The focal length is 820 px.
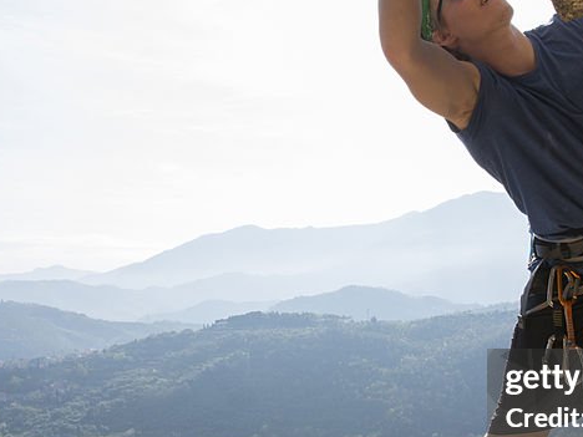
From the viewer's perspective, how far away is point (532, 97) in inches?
123

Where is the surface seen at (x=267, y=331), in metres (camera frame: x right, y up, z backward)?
(-1.36, -6.64, -47.64)

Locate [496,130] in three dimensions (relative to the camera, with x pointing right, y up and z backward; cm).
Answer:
(79, 34, -310)

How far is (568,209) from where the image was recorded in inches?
122

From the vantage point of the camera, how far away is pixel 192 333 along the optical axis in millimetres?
51489

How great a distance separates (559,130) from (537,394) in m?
1.04

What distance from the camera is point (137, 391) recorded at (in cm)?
4236

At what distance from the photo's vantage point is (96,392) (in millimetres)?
43017

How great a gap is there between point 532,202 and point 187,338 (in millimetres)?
48645

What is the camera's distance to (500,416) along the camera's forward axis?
3164 mm

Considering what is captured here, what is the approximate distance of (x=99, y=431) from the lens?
3743 centimetres

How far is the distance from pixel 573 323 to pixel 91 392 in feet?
140

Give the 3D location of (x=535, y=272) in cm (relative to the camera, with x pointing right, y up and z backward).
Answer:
(101, -22, -329)

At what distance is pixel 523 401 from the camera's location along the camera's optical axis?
10.4ft

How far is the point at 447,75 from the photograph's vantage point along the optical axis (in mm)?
2963
